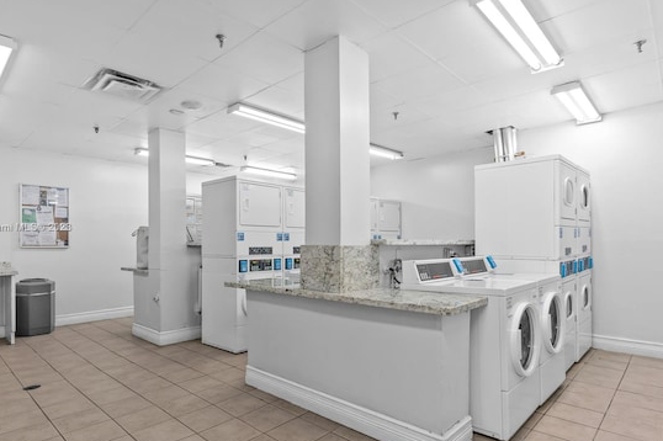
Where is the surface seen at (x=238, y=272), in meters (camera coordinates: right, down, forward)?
(-1.09, 0.61, 4.53)

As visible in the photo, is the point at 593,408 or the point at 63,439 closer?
the point at 63,439

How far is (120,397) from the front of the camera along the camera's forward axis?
3.26 meters

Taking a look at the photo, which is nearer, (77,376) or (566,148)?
(77,376)

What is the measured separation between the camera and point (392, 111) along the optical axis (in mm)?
4809

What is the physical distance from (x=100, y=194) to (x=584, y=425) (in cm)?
728

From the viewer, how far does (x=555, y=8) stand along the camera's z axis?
9.28 feet

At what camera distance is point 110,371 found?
12.9 feet

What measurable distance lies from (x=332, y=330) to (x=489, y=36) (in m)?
2.57

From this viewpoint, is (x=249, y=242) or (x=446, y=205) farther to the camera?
(x=446, y=205)

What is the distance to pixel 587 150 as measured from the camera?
5208 mm

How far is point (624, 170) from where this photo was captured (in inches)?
196

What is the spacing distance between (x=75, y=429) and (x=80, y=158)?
5229mm

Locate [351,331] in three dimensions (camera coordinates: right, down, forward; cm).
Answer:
(14, 79, 280)

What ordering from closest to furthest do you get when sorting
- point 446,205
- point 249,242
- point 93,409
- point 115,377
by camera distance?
1. point 93,409
2. point 115,377
3. point 249,242
4. point 446,205

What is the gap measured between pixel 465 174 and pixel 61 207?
6.76 meters

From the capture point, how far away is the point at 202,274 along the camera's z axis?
16.3ft

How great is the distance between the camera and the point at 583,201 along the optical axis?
4737 millimetres

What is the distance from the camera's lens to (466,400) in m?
2.65

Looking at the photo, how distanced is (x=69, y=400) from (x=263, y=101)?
336 centimetres

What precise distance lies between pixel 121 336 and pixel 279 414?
11.6 ft

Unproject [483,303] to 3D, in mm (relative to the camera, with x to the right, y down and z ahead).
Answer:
(996, 550, 2653)

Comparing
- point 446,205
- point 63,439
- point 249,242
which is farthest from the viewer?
point 446,205
